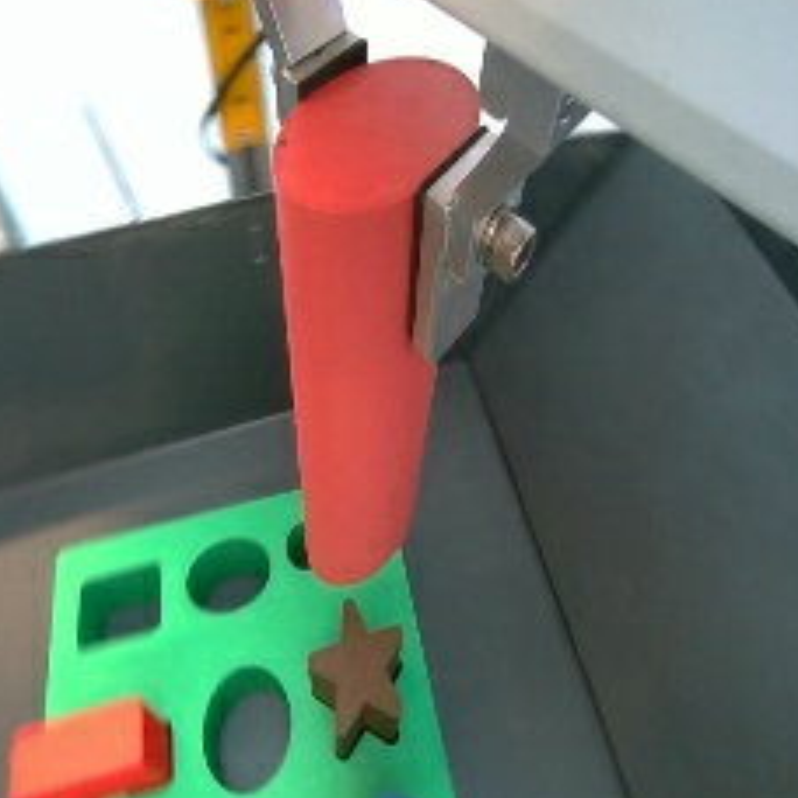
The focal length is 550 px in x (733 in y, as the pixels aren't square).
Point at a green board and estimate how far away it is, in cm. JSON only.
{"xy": [131, 610], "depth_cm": 39.7}
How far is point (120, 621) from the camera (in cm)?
39.4
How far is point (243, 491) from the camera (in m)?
0.44
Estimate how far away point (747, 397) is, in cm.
33.8
